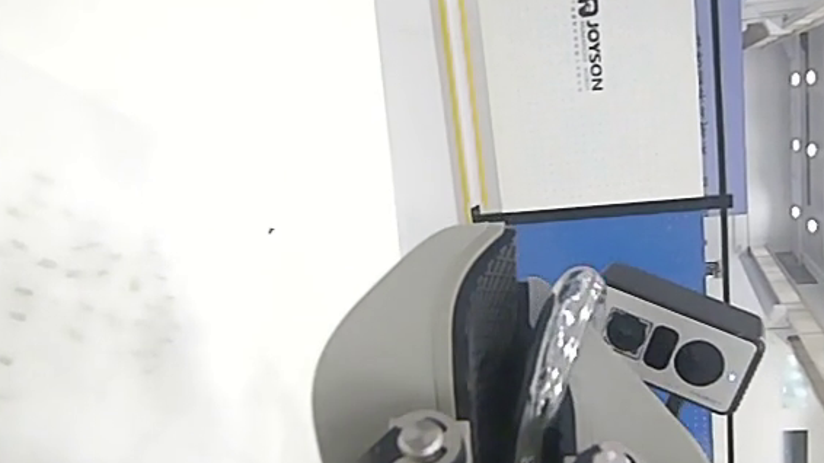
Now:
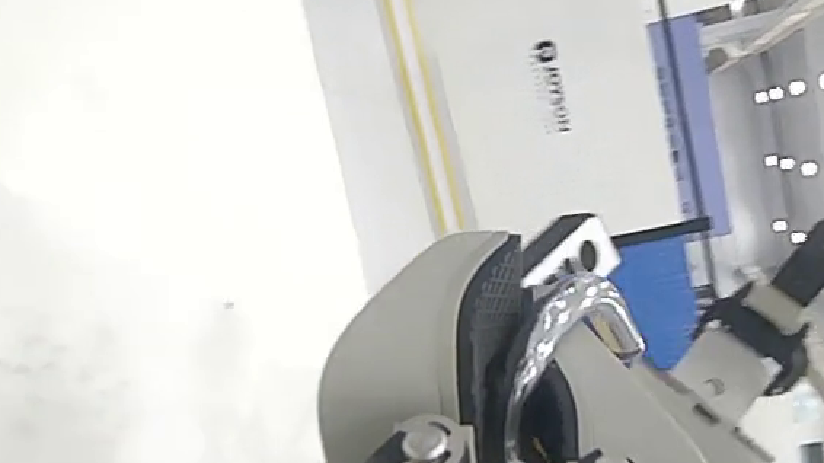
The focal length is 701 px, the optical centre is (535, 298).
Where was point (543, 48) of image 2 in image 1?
[586, 2]
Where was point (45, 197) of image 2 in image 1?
[110, 101]
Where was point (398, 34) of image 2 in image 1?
out of view
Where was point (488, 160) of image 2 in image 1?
[515, 110]
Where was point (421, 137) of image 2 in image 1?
[450, 78]
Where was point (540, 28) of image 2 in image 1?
out of view
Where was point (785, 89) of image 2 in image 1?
[820, 74]
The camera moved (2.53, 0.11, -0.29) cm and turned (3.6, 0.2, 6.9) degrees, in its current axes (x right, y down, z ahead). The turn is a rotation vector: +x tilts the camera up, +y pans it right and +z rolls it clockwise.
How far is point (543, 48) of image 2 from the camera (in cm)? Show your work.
Same point in image 1: (586, 2)
Lens distortion: small
Without the rotation = (586, 2) rotated by (-3.6, -0.2, -6.9) degrees = (550, 49)
Shift in x = 550 − 543 = 7 px, too small to triangulate
Depth by eye ≈ 298.2 cm
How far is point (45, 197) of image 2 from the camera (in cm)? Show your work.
Same point in image 1: (110, 101)
Lens distortion: too large to triangulate
Depth by eye ≈ 31.3 cm
